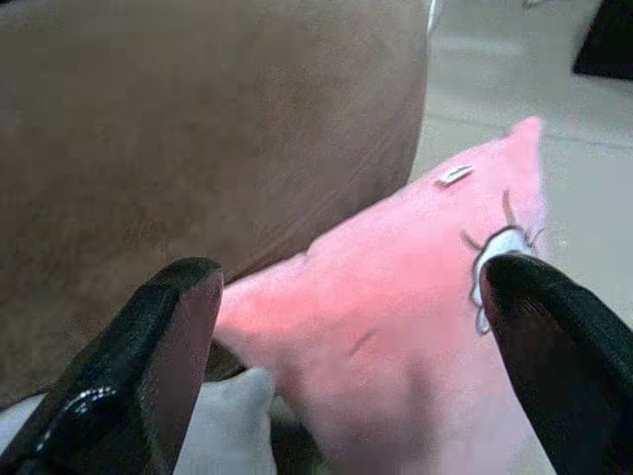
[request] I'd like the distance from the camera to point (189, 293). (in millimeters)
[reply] Its depth is about 79 millimeters.
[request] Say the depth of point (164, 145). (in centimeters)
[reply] It's about 25.4 centimeters away.
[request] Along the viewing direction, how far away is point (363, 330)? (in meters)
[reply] I'd say 0.229 meters.
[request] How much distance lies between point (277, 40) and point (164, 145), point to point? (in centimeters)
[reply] Looks like 13.1 centimeters.
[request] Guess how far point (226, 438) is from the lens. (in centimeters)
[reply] That's 19.5 centimeters.
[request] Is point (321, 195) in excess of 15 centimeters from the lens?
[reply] yes
